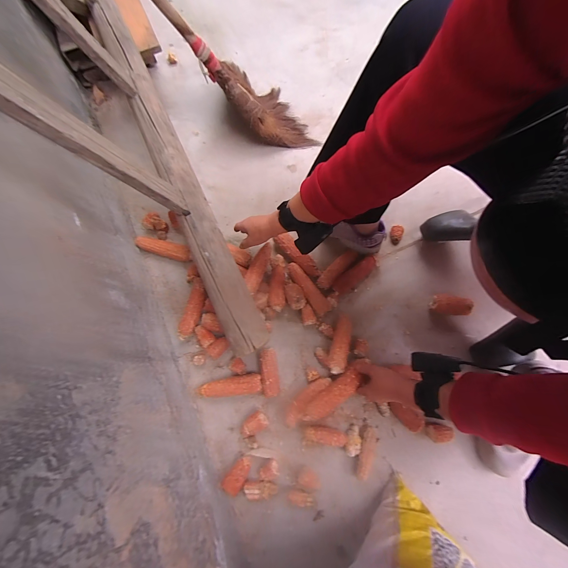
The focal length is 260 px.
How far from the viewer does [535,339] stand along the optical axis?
340mm

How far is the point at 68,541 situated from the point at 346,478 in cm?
44.8

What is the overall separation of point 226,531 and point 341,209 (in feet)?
1.880

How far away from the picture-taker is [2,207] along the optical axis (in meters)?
0.313

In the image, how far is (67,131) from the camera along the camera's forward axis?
0.937 ft

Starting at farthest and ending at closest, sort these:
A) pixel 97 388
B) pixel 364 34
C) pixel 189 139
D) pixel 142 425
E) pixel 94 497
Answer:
pixel 364 34 > pixel 189 139 > pixel 142 425 > pixel 97 388 > pixel 94 497

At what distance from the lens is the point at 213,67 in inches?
23.56

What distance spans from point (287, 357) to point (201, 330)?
0.199 m

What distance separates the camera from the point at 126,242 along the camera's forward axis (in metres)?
0.600

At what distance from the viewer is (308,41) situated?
871 millimetres

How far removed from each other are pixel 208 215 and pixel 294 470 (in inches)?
21.01

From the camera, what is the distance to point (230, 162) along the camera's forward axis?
0.727 metres

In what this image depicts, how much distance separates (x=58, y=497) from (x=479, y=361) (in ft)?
2.135

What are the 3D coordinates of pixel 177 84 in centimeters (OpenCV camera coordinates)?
(-32.4, -60.6, 79.0)

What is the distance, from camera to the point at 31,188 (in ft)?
1.253

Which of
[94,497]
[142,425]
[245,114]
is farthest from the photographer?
[245,114]

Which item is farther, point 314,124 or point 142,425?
point 314,124

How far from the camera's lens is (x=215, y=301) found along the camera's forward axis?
486 mm

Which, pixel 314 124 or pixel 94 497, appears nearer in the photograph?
pixel 94 497

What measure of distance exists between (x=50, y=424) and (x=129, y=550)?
161mm

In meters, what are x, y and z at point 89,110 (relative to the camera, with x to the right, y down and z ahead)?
(-0.554, -0.493, 0.736)

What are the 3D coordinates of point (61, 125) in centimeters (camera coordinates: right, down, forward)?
(-24.2, -17.3, 28.2)

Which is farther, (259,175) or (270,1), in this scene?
(270,1)
